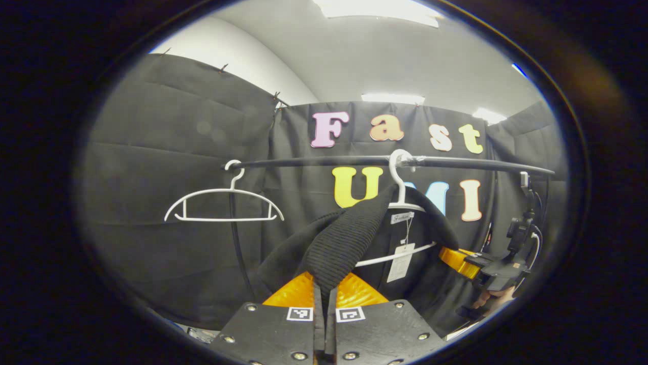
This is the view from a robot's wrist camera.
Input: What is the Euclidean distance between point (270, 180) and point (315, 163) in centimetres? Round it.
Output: 89 cm.
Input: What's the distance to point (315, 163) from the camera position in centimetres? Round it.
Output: 30 cm.
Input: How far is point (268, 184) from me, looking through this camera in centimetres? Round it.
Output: 111 cm.
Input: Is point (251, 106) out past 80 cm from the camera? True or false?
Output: True.
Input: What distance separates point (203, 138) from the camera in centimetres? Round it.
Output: 70 cm.
